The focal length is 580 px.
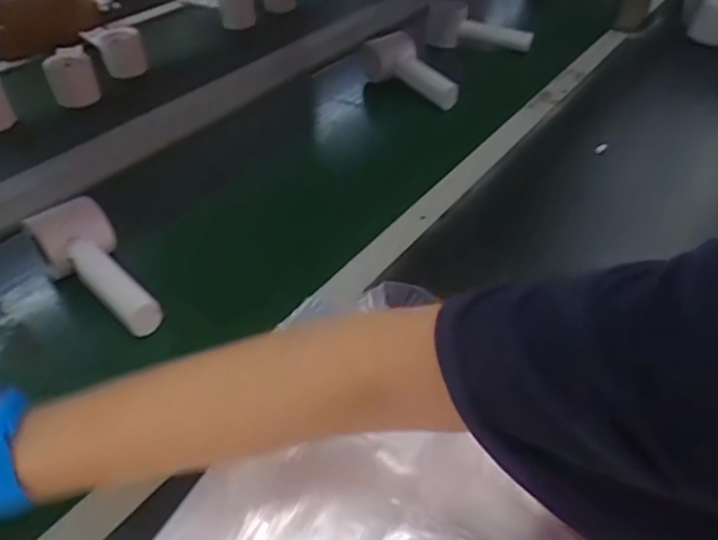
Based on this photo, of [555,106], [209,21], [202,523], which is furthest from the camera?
[209,21]

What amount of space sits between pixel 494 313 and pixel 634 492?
0.299 feet

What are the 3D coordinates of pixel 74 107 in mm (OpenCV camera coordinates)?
(-361, -207, 733)

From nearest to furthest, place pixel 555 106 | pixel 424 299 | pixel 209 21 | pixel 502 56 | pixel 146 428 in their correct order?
1. pixel 146 428
2. pixel 424 299
3. pixel 555 106
4. pixel 502 56
5. pixel 209 21

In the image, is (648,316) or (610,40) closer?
(648,316)

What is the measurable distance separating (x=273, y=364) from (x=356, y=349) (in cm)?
4.0

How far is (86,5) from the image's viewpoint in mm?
844

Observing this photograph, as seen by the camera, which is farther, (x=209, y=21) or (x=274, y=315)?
(x=209, y=21)

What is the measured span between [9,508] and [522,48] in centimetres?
78.3

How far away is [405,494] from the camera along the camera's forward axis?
12.90 inches

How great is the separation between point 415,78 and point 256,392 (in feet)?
1.704

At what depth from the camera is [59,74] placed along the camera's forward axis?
717 millimetres

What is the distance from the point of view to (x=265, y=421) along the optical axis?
0.900ft

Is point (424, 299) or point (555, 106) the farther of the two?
point (555, 106)

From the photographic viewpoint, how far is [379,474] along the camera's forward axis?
334 mm

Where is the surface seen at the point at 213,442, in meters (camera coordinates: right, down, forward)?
(-0.069, 0.082, 0.274)

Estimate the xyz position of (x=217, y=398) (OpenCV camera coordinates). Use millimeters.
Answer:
(-66, 60, 270)

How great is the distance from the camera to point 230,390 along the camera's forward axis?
0.885 feet

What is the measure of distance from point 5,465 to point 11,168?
57.5 centimetres

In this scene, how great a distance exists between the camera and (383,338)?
25.4 centimetres

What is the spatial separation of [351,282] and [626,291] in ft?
2.275

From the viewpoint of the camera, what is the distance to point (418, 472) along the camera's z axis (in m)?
0.329

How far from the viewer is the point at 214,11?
0.918 metres
